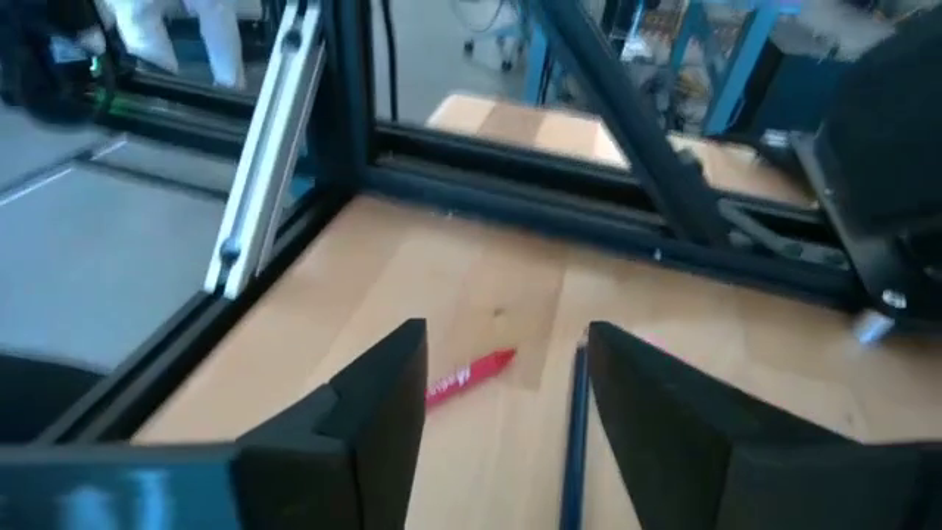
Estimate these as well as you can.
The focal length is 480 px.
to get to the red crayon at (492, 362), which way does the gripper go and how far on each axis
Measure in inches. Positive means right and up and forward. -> 0.0, -2.3, 3.3
